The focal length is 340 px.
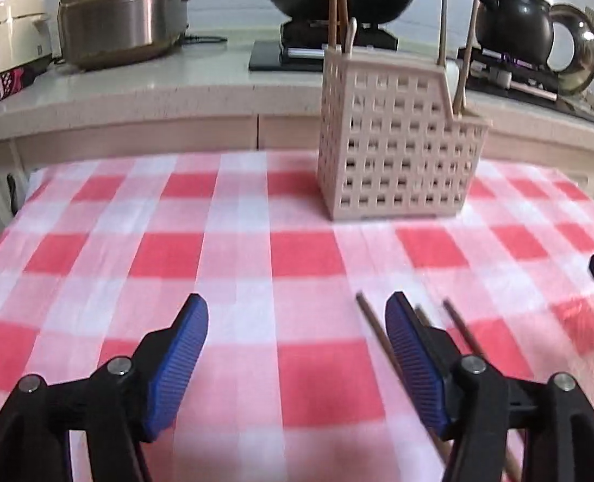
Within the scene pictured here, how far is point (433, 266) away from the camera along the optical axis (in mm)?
260

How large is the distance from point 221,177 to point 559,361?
14.43 inches

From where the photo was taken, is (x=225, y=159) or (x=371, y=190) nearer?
(x=371, y=190)

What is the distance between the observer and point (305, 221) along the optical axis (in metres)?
0.302

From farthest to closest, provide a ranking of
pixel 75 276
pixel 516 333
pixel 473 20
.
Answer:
pixel 473 20 > pixel 75 276 > pixel 516 333

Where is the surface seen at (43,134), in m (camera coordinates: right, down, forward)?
(-0.355, -0.141, 0.352)

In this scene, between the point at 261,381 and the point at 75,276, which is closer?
the point at 261,381

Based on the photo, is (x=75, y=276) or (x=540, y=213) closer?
(x=75, y=276)

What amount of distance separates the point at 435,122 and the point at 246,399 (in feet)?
0.801

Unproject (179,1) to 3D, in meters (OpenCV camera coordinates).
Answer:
(-0.250, -0.498, 0.542)

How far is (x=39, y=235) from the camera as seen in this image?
0.259 metres

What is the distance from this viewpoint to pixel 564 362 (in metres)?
0.176

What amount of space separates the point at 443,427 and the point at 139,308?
0.203 meters

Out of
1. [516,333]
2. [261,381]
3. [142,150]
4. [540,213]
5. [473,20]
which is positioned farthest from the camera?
[142,150]

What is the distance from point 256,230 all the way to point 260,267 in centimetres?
4.8

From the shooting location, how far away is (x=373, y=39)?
51.1cm

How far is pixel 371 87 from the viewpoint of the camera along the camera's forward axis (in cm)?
22.5

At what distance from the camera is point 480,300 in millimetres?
228

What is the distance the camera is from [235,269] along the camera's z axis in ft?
0.813

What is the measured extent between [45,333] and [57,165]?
0.305 m

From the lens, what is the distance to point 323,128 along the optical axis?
29.9 cm

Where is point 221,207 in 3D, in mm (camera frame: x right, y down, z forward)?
(-72, -32, 314)

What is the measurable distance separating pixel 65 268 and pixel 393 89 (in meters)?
0.299
